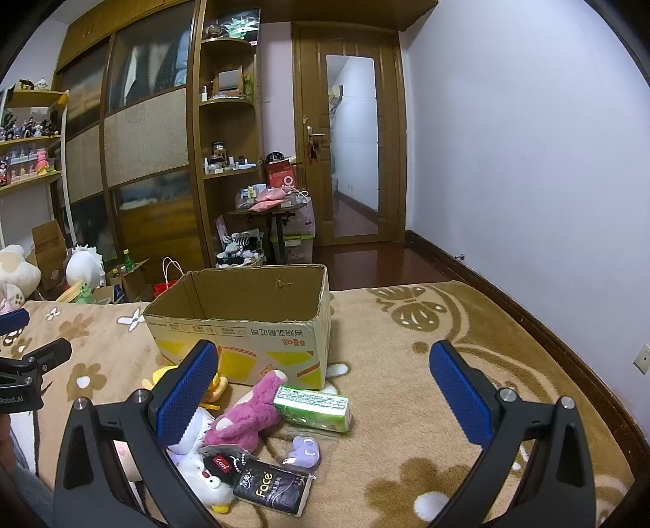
Does the gap between the lens and the green tissue pack at 313,406 exceed 0.1 m?
Answer:
Yes
Camera-to-spot at pixel 198,247 range (metres)?
Answer:
1.394 m
Depth-wise, how much farther is the open cardboard box at 243,325 than the pink bear at 248,410 (metres)?
Answer:
0.043 m
Find which of the spot at pixel 474,403 and the spot at pixel 317,195 lies farther from the camera.
Answer:
The spot at pixel 317,195
